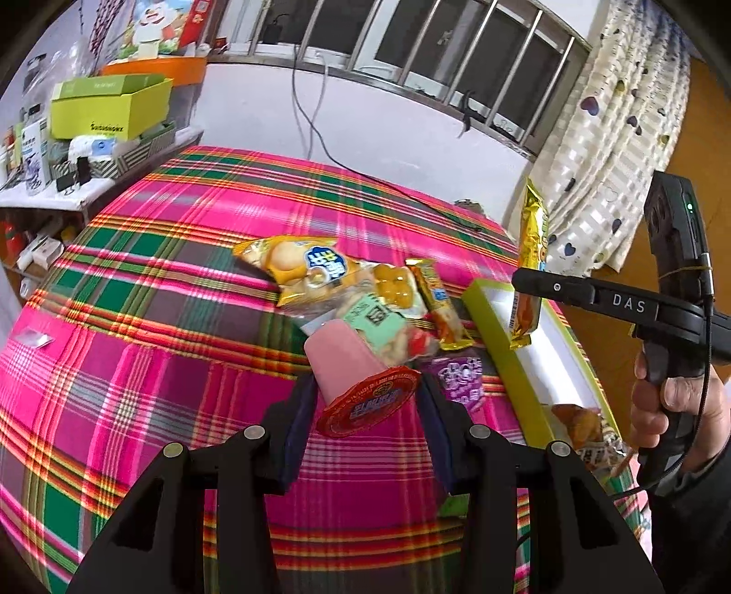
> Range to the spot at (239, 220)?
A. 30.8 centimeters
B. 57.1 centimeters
A
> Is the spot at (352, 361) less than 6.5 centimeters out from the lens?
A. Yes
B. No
B
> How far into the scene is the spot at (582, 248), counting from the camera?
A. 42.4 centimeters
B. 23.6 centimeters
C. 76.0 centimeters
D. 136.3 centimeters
C
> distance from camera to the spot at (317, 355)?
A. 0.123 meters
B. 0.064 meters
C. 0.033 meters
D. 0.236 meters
A
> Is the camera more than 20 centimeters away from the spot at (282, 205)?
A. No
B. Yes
B
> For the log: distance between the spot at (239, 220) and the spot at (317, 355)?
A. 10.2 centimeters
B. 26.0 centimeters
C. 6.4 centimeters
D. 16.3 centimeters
B
